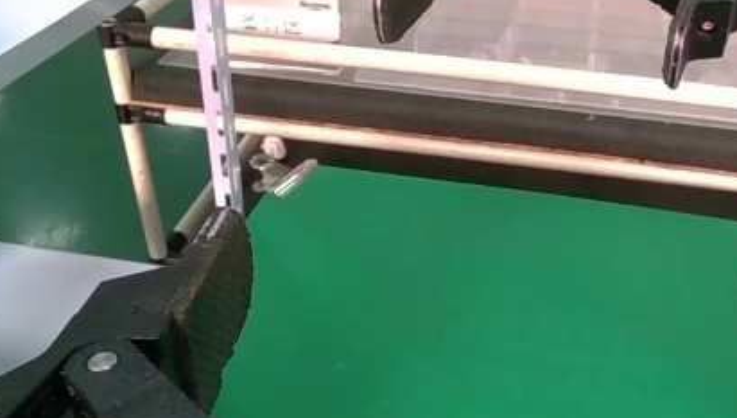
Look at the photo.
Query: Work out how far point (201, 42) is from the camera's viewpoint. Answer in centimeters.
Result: About 71.3cm
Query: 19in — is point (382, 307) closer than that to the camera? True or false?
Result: False
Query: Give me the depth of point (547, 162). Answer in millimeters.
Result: About 977mm
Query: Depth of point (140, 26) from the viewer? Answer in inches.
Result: About 41.7in
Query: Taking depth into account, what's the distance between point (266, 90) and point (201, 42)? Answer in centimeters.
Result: About 34.9cm
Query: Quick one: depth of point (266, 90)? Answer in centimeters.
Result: About 106.2cm
